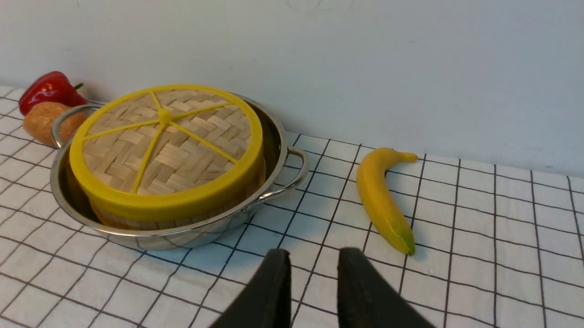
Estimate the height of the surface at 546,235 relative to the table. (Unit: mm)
0 millimetres
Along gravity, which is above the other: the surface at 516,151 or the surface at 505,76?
the surface at 505,76
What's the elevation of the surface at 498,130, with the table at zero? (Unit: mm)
52 millimetres
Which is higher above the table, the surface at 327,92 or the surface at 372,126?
the surface at 327,92
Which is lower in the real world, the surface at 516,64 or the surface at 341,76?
the surface at 341,76
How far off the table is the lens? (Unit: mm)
397 millimetres
